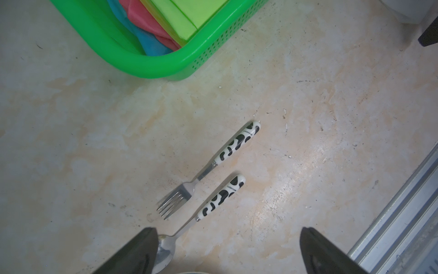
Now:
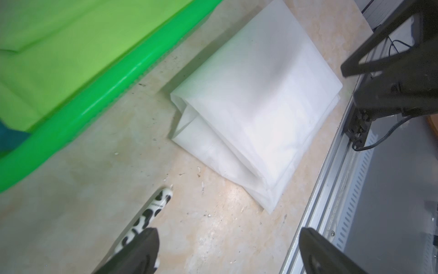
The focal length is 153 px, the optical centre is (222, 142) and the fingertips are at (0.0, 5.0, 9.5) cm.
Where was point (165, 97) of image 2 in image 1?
[261, 41]
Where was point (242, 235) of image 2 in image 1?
[321, 185]
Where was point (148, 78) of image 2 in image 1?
[248, 23]
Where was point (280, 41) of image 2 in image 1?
out of view
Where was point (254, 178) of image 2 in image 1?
[342, 130]
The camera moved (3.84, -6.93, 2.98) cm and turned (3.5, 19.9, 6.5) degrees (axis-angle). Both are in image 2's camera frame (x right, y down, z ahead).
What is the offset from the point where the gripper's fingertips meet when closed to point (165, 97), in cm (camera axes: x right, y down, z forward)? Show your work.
In image 1: (261, 41)
Lens distortion: small, but non-square pixels can throw off triangulation
Depth by eye ≈ 21.0 cm
Right of the camera ≈ -8.0 cm
Down from the camera ≈ -5.8 cm
Offset = (right, down, depth) - fingertips = (-8.0, -5.8, 21.0) - (0.0, 5.0, 9.5) = (-8.0, -10.8, 11.5) cm
Between the fingers? no
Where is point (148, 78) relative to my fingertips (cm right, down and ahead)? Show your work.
In image 1: (248, 23)
Lens distortion: small, but non-square pixels can throw off triangulation
Depth by eye ≈ 20.4 cm
Right of the camera ≈ -10.0 cm
Down from the camera ≈ -8.1 cm
Offset = (right, down, depth) - fingertips = (-10.0, -8.1, 20.4) - (0.0, 5.0, 9.5) = (-10.0, -13.1, 10.9) cm
Between the fingers? no
